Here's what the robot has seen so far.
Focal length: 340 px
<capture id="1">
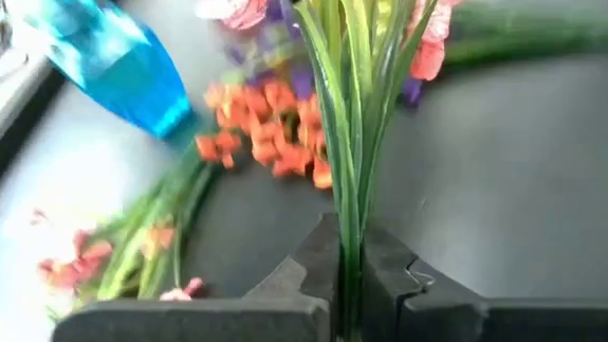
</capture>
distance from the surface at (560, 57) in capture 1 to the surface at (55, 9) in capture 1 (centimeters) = 37.5
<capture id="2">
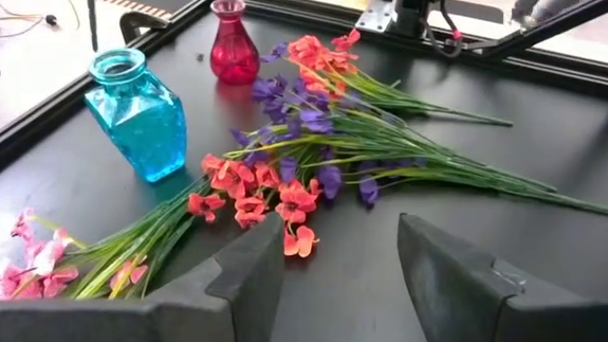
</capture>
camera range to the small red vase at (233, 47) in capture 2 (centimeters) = 45.3
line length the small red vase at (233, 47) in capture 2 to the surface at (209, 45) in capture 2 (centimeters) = 12.1
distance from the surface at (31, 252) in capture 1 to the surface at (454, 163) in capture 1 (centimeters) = 35.9
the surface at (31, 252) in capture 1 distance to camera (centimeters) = 29.9
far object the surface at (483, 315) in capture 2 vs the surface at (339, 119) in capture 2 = surface at (339, 119) in capture 2
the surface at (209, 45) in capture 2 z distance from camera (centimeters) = 55.2
